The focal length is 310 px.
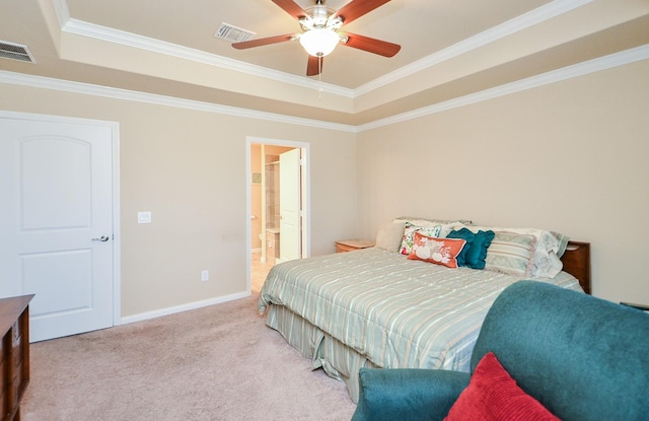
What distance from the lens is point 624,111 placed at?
2.48 m

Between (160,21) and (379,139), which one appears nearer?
(160,21)

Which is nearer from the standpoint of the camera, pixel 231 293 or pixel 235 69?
pixel 235 69

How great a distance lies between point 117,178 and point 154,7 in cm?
171

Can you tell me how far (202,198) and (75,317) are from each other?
166 centimetres

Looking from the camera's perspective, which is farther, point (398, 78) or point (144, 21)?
point (398, 78)

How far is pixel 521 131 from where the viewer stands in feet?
10.1

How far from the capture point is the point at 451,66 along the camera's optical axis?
297 centimetres

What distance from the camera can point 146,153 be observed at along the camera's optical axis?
336 centimetres

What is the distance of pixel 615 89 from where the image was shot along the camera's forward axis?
8.26 ft

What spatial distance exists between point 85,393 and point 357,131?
4.37 meters

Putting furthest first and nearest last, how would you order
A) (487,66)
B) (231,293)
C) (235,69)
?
1. (231,293)
2. (235,69)
3. (487,66)

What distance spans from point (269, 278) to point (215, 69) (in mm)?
2145

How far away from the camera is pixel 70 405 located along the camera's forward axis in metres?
2.01

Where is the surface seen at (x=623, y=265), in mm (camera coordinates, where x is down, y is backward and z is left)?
(435, -2488, -2374)

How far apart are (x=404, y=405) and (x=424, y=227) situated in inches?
96.9

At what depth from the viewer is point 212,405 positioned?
2.01 m

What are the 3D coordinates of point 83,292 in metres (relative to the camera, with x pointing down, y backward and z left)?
(0.80, -3.06, 2.36)

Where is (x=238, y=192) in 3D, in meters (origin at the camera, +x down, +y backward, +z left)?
(-0.23, -3.96, 1.09)

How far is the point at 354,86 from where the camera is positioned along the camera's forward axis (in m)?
3.93

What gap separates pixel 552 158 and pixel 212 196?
3576 millimetres

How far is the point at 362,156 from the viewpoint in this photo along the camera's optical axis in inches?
194

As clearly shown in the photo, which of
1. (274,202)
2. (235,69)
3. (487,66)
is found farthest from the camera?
(274,202)
